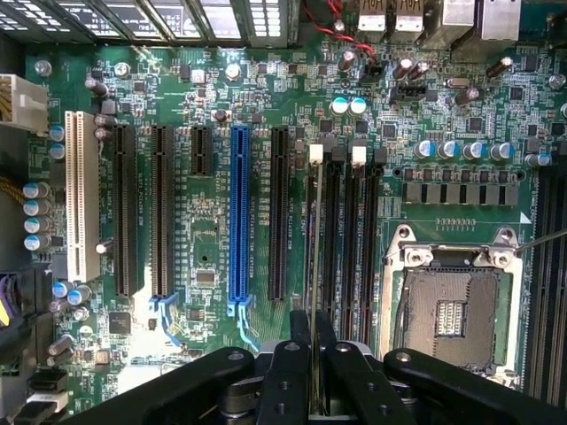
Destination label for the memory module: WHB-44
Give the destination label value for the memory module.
The destination label for the memory module is WHB-44.
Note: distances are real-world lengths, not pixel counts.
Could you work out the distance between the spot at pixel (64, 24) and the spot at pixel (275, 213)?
They're about 134 mm apart.
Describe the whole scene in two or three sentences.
A green computer motherboard sits inside a case, covered with capacitors, connectors and long slots in black, white and blue. A metal-framed processor socket is on the right, and a red wire runs near the top. A black gripper reaches in from the bottom edge, holding a thin upright board over the slots near the middle.
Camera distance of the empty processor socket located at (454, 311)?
Estimated at 190 mm.
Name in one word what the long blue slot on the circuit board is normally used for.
Expansion
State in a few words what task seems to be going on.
Installing or removing a memory module
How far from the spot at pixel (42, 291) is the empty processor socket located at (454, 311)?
roughly 221 mm
